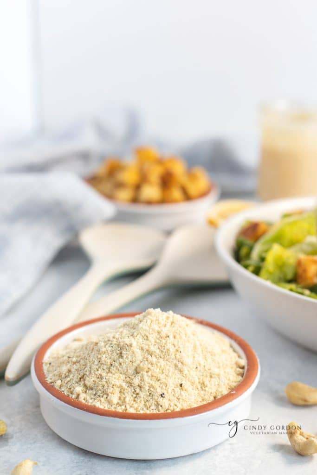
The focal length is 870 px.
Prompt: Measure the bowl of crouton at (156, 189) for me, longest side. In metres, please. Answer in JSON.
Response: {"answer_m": 0.119}

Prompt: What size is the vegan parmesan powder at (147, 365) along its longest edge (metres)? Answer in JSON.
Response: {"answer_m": 0.104}

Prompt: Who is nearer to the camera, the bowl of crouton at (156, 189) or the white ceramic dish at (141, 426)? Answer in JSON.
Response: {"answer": "white ceramic dish"}

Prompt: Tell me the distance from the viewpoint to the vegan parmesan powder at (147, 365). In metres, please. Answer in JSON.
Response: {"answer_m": 0.448}

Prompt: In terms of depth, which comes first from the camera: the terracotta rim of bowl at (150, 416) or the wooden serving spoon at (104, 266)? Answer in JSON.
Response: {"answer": "terracotta rim of bowl"}

